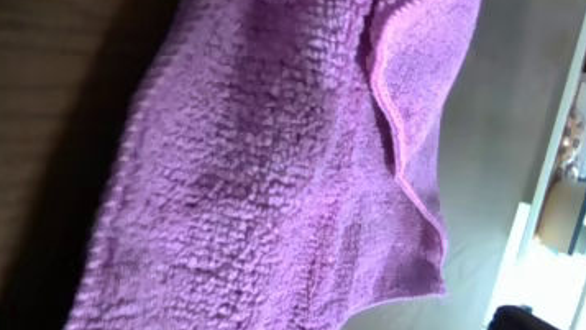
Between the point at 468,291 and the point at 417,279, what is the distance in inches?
16.37

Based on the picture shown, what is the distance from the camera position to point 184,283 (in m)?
0.126

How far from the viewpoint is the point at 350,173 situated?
198mm

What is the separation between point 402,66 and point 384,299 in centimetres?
12.8

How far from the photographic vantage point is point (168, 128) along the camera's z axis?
0.363 ft

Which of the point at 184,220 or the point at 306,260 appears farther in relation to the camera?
the point at 306,260

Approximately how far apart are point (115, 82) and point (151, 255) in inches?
1.51

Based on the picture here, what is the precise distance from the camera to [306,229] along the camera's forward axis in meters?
0.178

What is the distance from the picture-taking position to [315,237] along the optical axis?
0.189 meters

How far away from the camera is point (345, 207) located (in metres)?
0.207

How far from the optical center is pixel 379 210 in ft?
0.800

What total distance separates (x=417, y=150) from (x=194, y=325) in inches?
6.23

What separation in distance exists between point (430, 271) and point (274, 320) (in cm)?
16.1

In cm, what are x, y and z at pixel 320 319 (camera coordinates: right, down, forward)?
(1.0, 5.9, 21.0)

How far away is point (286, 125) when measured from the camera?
0.133 meters

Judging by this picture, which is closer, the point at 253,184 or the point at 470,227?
the point at 253,184

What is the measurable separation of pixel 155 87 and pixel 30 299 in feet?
0.160

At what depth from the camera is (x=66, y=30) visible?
9.1 centimetres

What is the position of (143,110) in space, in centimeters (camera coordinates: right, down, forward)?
(-3.0, -1.1, 10.3)

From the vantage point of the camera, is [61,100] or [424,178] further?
[424,178]

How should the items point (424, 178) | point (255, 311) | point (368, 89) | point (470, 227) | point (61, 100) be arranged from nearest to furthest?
point (61, 100) < point (255, 311) < point (368, 89) < point (424, 178) < point (470, 227)

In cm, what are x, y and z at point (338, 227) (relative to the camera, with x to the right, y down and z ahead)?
(1.7, 2.3, 20.5)

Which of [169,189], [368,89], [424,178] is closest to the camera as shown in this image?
[169,189]
